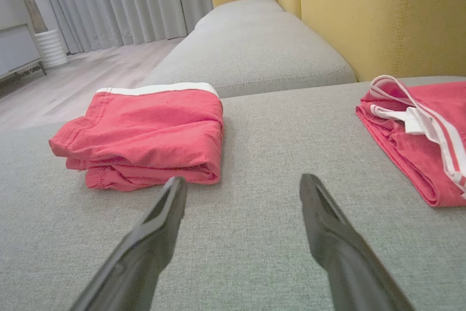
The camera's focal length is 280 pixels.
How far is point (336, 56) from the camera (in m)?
0.699
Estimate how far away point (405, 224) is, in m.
0.196
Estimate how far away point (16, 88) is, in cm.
256.5
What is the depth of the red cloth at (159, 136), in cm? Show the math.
Real size: about 15.1 cm
Edge pixels: (50, 144), (222, 132)
Apparent size = sqrt((222 - 50)^2 + (144 - 132)^2) = 172 px
Distance from the camera = focal length * real size / apparent size = 280 * 15.1 / 172 = 24.6 cm
